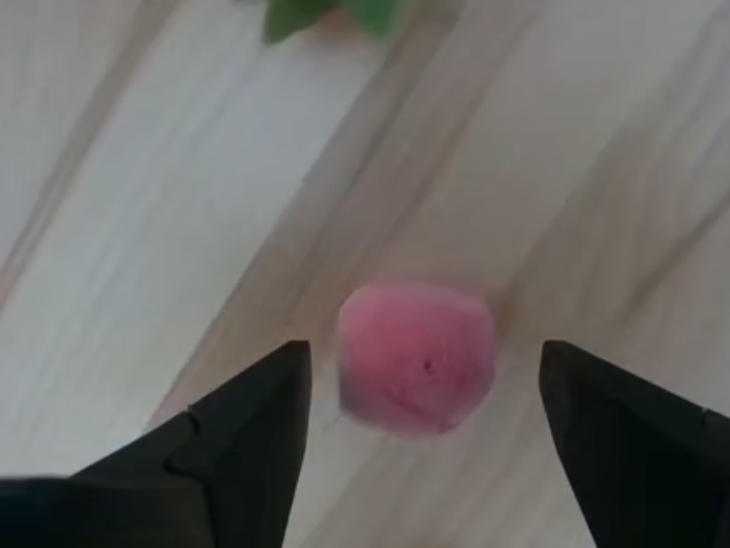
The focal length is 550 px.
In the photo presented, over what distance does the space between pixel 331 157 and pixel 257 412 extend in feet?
0.185

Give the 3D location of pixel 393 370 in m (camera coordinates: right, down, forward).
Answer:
(0.005, 0.018, 0.103)

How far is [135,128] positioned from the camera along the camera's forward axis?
0.115 m

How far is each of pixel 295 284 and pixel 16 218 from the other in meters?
0.064

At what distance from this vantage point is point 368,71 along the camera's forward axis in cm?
10.7

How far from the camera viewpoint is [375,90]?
108 mm

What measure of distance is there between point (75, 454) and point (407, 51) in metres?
0.119

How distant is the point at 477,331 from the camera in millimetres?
106

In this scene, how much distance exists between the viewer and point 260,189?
0.114m

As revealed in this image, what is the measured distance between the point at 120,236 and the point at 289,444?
0.204 ft

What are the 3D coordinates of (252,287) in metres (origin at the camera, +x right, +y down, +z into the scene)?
(-0.024, 0.003, 0.118)

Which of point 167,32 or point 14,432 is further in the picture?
point 14,432

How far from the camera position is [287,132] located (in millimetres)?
111

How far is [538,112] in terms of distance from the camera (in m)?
0.105

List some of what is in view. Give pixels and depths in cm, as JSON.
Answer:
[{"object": "pink fruit", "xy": [415, 358], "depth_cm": 10.2}]

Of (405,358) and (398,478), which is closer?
(405,358)

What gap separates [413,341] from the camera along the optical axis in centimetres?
10.3
